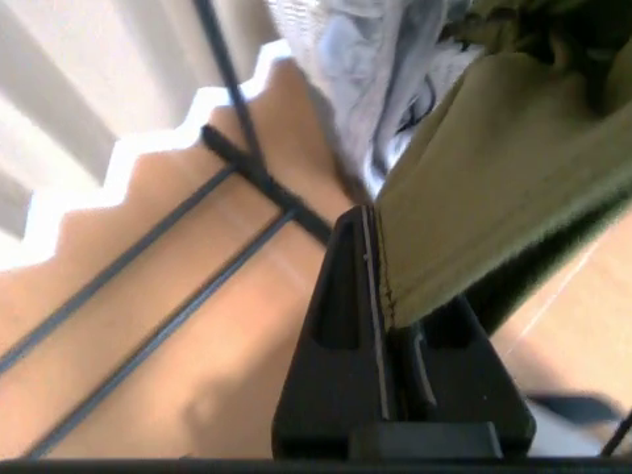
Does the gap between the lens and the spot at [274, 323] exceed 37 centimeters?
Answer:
yes
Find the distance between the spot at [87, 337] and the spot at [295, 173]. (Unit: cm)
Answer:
~48.0 centimeters
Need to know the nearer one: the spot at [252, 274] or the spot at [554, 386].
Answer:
the spot at [554, 386]
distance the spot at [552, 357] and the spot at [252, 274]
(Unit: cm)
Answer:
~53.3 centimeters
